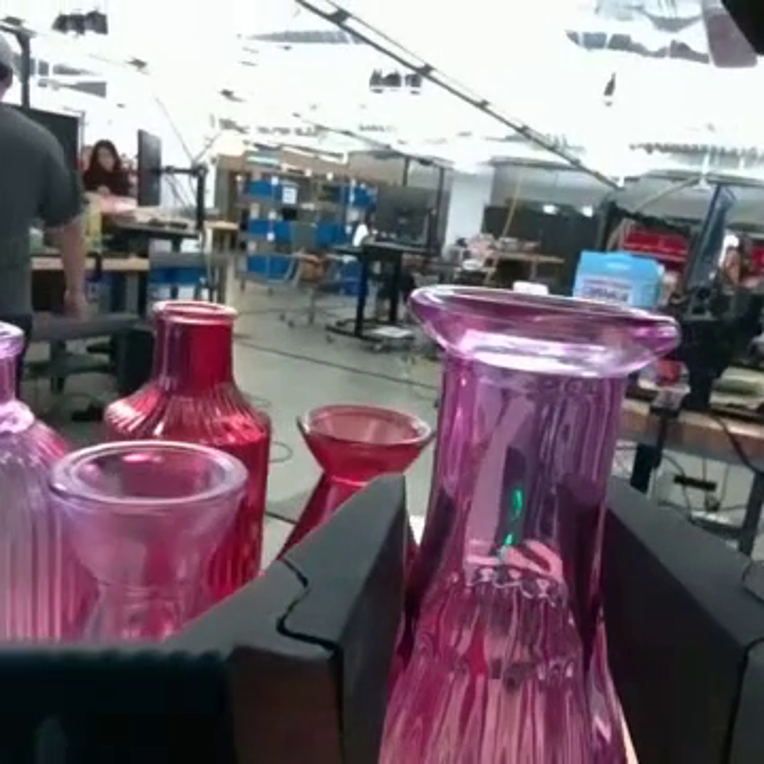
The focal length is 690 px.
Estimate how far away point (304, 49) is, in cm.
536.8
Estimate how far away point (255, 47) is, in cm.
537.0
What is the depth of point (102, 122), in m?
5.063
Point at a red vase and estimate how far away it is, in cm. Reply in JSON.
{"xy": [189, 406], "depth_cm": 24.2}
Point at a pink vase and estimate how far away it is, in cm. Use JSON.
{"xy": [151, 474], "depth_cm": 14.8}
